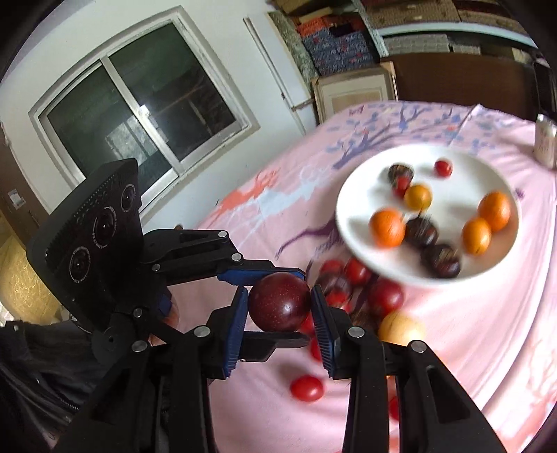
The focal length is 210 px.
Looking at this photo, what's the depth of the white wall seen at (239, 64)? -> The estimated depth of the white wall seen at (239, 64) from the camera is 104.9 cm.
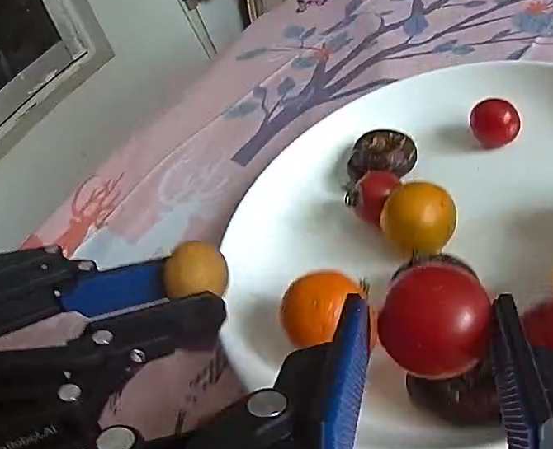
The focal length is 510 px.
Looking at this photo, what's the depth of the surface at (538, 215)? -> The estimated depth of the surface at (538, 215) from the camera is 23.5 cm.
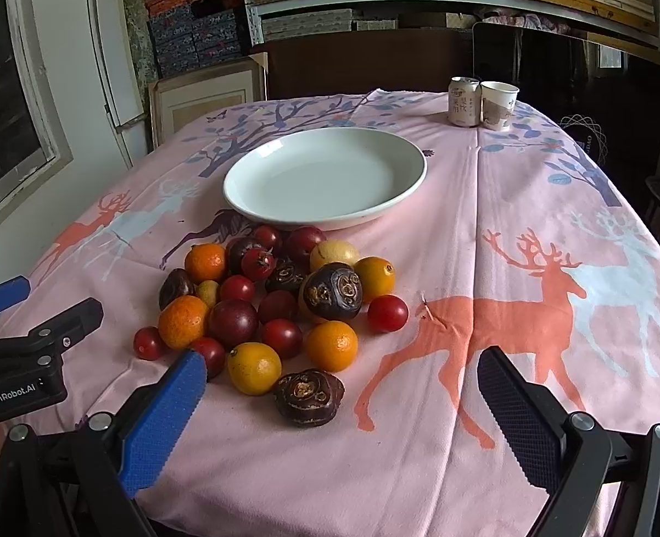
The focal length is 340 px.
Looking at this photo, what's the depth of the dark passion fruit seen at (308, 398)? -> The estimated depth of the dark passion fruit seen at (308, 398) from the camera is 19.8 cm.
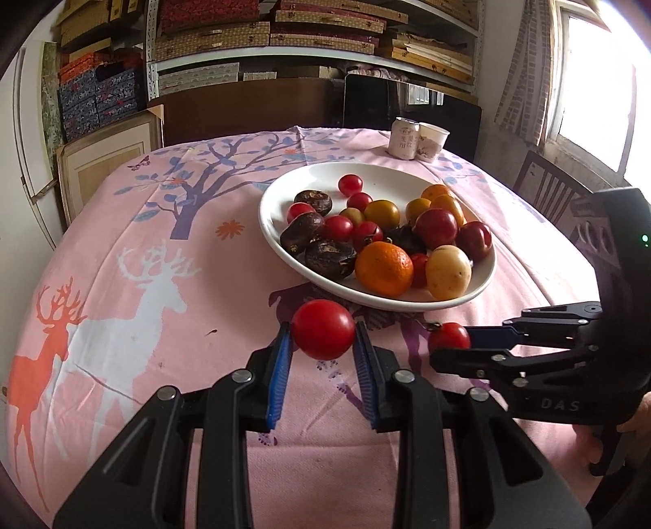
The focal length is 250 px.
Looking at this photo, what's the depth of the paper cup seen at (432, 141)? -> The estimated depth of the paper cup seen at (432, 141) from the camera is 46.8 cm.
